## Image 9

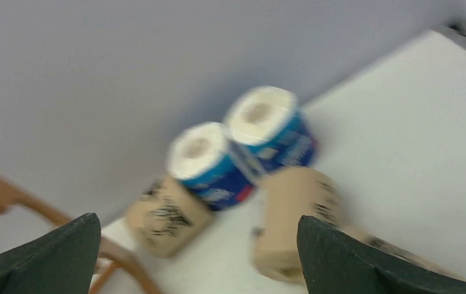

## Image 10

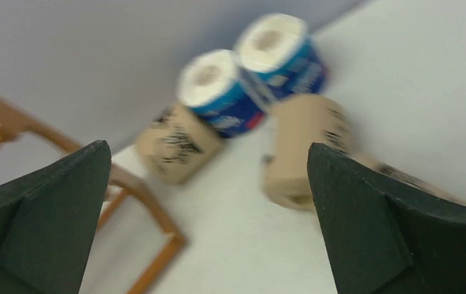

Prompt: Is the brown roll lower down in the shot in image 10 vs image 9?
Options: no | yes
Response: no

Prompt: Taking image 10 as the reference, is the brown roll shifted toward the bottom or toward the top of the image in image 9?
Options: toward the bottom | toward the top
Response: toward the bottom

